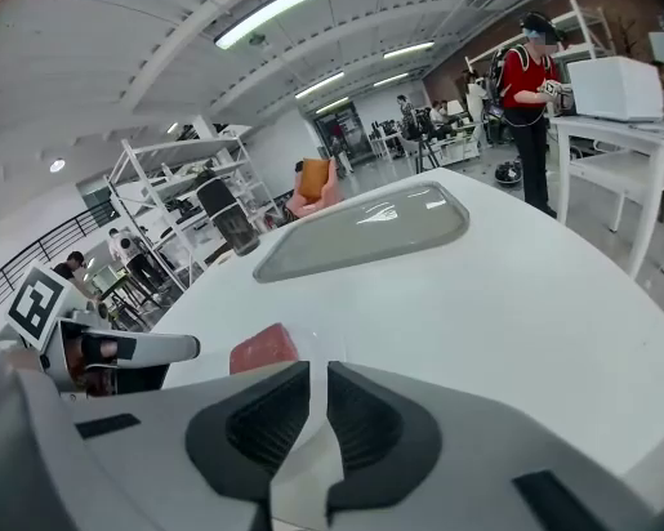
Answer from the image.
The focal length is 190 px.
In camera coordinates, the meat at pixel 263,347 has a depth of 16.3 cm.
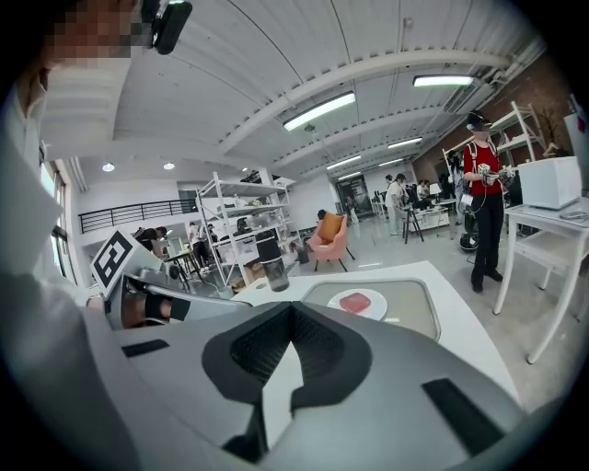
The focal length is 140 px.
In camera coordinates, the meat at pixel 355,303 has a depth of 34.1 cm.
